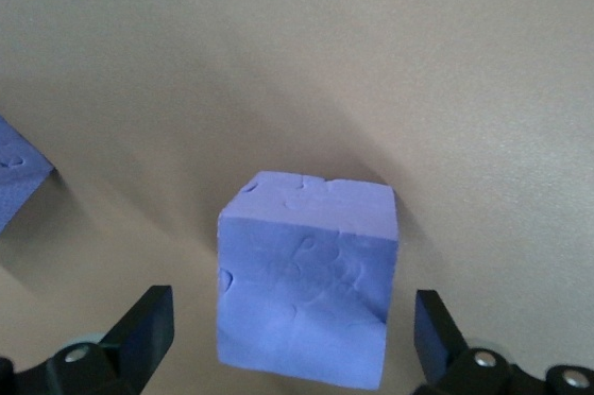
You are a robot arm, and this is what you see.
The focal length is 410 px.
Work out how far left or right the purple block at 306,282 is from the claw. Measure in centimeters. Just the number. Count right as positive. +0.6
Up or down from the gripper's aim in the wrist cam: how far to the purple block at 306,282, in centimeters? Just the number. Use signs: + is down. -2.3
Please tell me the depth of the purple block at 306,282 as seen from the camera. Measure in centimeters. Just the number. 13.5
